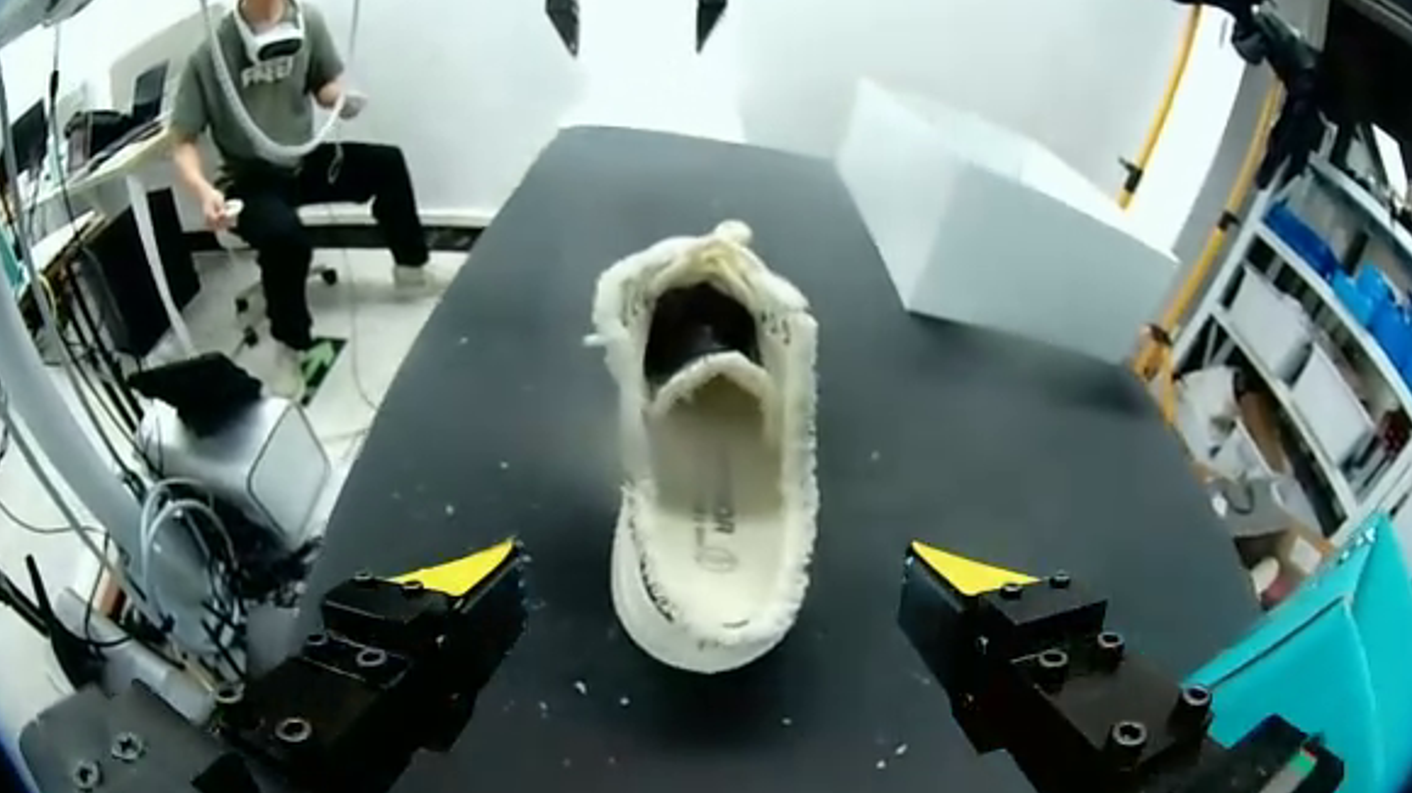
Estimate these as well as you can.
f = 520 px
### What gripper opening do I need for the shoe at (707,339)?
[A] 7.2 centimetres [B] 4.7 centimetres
[A]

